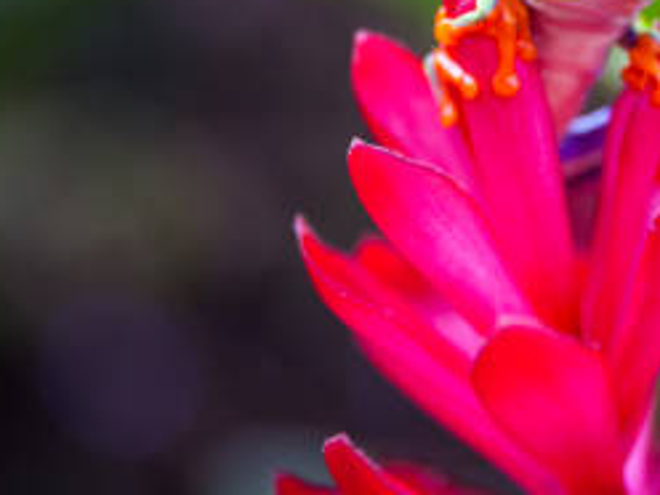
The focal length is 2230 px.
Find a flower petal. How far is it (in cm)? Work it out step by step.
Position in the image: (522, 182)
Edges: (477, 35), (562, 328)
Apparent size = sqrt((562 - 477)**2 + (328 - 35)**2) = 305 px
True size ~ 2.6 cm
Distance = focal length * true size / apparent size = 2230 * 2.6 / 305 = 19.0 cm
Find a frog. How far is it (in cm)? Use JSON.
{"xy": [570, 11], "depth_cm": 19.6}
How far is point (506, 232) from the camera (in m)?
0.193
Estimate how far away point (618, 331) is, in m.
0.191
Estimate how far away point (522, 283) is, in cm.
19.5
